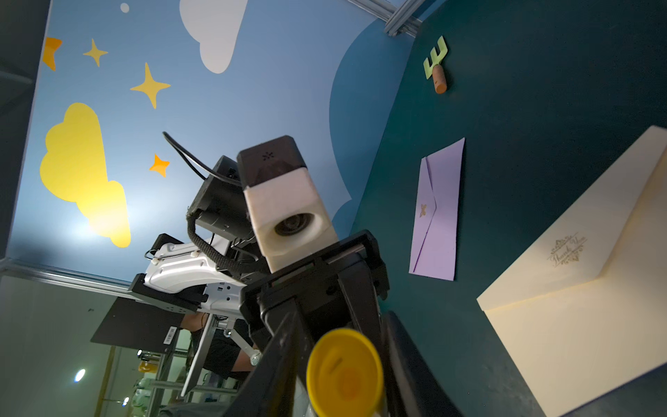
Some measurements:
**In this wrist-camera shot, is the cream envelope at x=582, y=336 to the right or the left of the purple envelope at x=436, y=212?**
Right.

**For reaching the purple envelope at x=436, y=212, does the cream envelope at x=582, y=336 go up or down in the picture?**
Up.

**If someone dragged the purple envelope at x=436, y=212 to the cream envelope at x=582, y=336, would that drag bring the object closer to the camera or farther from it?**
Closer.

